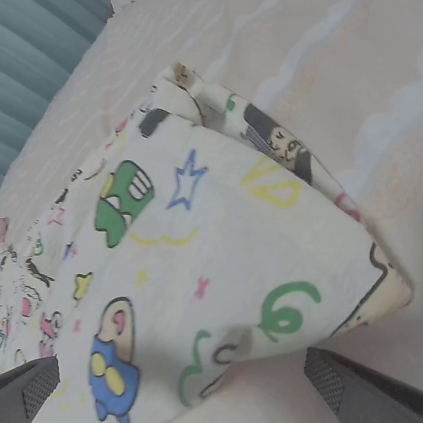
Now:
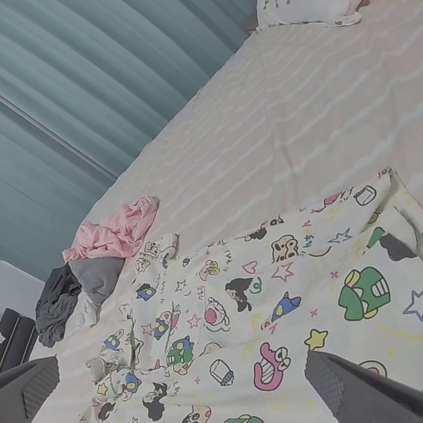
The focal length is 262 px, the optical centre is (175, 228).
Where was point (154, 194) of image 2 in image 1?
[4, 215]
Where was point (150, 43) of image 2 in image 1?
[6, 50]
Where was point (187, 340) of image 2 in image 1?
hidden
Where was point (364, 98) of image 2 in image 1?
[195, 26]
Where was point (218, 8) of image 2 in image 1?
[76, 4]
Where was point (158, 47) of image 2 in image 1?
[16, 54]
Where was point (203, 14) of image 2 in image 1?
[60, 11]
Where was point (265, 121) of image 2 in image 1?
[97, 96]
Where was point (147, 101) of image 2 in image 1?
[11, 114]
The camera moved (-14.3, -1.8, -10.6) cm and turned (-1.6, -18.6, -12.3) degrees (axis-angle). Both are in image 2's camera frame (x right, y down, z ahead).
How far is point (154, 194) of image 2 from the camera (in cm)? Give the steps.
Same point in image 1: (4, 215)
Lens distortion: too large to triangulate
Depth by eye ≈ 86.2 cm
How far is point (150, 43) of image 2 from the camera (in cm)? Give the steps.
Same point in image 1: (6, 50)
Lens distortion: too large to triangulate
Depth by eye ≈ 134.5 cm
